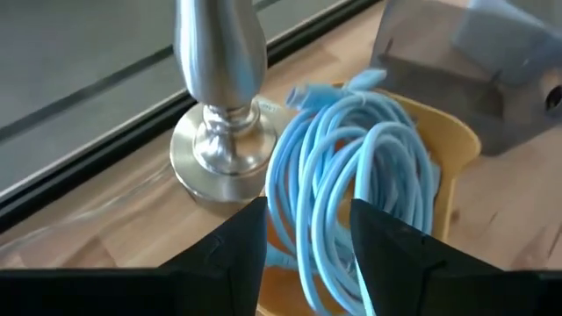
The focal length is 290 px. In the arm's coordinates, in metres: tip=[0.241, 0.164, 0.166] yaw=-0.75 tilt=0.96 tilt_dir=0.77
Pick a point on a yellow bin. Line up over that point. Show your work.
Yellow bin: at (450, 139)
Spot straight below the gripper: (282, 291)
Offset right in the image ≈ 0.143 m
Offset up in the image ≈ 0.112 m
Image right, in the arm's axes = (cos(yaw), sin(yaw)) = (cos(-0.75), sin(-0.75)) = (0.732, -0.682)
Image up, in the arm's axes = (-sin(yaw), cos(yaw)) = (0.682, 0.732)
Move = offset right · image right + offset up · image up = 0.143 · (0.732, -0.682) + 0.112 · (0.682, 0.732) = (0.181, -0.016) m
New position = tip + move = (0.241, 0.164) + (0.181, -0.016) = (0.422, 0.148) m
Distance to move = √(0.181² + (-0.016)²) = 0.182 m
Lined up already (within 0.02 m)? 0.182 ≥ 0.02, so no
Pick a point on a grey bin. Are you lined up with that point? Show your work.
Grey bin: at (469, 53)
Spot straight below the gripper: (282, 291)
Offset right in the image ≈ 0.264 m
Offset up in the image ≈ 0.309 m
Image right, in the arm's axes = (cos(yaw), sin(yaw)) = (cos(-0.75), sin(-0.75)) = (0.732, -0.682)
Image up, in the arm's axes = (-sin(yaw), cos(yaw)) = (0.682, 0.732)
Move = offset right · image right + offset up · image up = 0.264 · (0.732, -0.682) + 0.309 · (0.682, 0.732) = (0.404, 0.046) m
New position = tip + move = (0.241, 0.164) + (0.404, 0.046) = (0.645, 0.210) m
Distance to move = √(0.404² + 0.046²) = 0.407 m
Lined up (within 0.02 m)? 0.407 ≥ 0.02, so no
